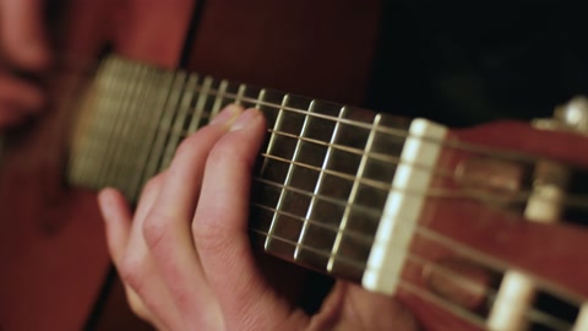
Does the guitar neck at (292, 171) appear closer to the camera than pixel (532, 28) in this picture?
yes
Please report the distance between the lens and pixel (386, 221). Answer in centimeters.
It's roughly 53.5 centimeters from the lens.
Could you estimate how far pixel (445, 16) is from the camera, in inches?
The camera is 31.1 inches from pixel (445, 16).
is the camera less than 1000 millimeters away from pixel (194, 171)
yes
